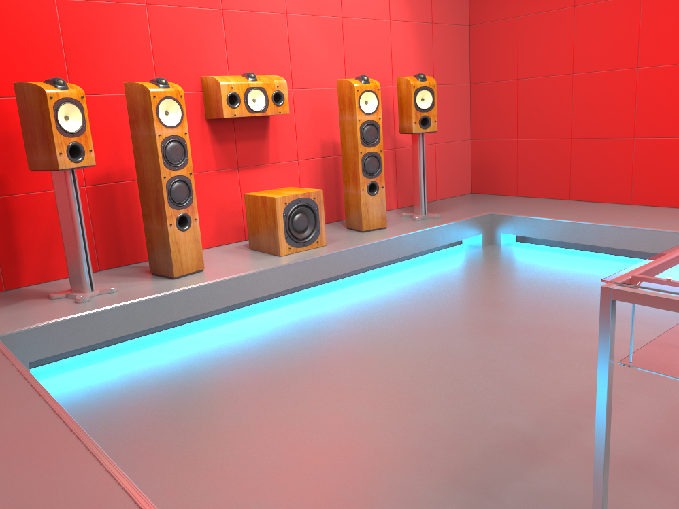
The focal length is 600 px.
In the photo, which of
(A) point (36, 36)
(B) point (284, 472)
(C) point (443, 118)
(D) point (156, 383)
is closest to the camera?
(B) point (284, 472)

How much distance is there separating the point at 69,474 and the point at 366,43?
3.92 metres

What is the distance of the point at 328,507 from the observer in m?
1.68

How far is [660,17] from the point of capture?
165 inches

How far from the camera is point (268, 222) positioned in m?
3.65

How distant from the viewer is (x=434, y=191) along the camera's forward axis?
5.37 m

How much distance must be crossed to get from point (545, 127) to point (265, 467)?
405 centimetres

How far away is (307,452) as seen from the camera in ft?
6.42

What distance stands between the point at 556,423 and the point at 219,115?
2.65 metres

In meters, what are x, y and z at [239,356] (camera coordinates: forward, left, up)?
(2.79, 0.46, -0.47)

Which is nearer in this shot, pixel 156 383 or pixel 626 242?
pixel 156 383

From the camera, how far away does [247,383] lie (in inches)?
98.5

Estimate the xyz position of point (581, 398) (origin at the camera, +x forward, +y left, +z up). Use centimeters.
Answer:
(220, -88, -53)

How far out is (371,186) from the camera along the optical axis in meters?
4.22

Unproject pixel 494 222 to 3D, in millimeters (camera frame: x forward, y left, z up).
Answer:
(4605, -1188, 244)

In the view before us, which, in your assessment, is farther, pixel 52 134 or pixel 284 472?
pixel 52 134

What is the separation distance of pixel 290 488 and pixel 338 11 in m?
3.61

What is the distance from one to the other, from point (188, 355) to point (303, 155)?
1995 millimetres

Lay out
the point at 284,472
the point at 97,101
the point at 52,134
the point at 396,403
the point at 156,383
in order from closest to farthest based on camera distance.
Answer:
the point at 284,472 → the point at 396,403 → the point at 156,383 → the point at 52,134 → the point at 97,101

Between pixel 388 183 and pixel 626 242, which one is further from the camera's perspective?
pixel 388 183

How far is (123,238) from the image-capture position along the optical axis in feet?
11.8

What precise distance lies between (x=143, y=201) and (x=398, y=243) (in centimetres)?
164

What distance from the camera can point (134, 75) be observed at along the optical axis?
3.52 meters
